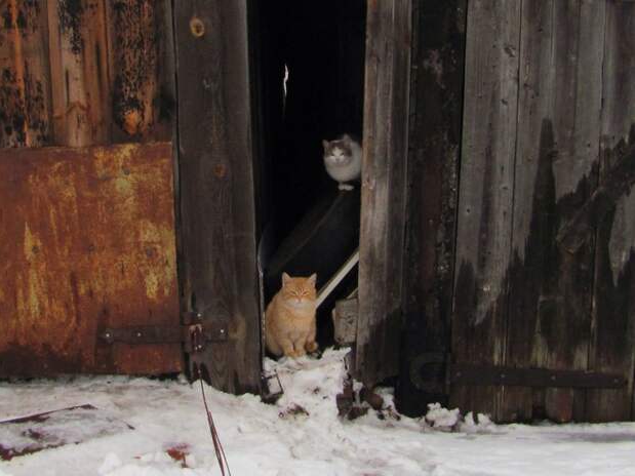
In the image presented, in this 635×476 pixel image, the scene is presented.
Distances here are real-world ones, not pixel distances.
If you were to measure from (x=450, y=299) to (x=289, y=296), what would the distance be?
864 mm

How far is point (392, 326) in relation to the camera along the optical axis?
337 cm

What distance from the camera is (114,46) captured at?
2.90 m

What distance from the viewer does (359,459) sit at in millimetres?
2693

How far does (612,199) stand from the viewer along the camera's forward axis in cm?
315

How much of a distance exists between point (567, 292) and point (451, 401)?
826 millimetres

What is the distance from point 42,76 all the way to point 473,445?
8.52 ft

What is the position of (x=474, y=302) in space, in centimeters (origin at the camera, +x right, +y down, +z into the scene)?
(81, 33, 329)

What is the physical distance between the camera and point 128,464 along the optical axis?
2.32 m

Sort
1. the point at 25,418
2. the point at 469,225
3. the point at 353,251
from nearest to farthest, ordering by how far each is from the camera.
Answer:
the point at 25,418 → the point at 469,225 → the point at 353,251

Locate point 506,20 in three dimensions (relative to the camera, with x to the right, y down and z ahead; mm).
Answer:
(900, -1039, 3057)

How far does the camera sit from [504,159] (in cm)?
316

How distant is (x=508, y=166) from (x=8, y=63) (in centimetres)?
239

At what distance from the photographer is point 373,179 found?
318cm

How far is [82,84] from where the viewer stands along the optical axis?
9.60 ft

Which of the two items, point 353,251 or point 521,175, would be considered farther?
point 353,251

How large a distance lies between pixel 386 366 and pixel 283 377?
0.57 meters

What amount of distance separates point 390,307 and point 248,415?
937 mm

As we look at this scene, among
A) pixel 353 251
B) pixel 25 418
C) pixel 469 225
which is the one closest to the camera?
pixel 25 418

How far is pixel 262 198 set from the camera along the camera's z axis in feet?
14.8

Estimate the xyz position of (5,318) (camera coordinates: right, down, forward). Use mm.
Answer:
(-1490, 385, 3063)

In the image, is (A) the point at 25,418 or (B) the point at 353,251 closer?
(A) the point at 25,418
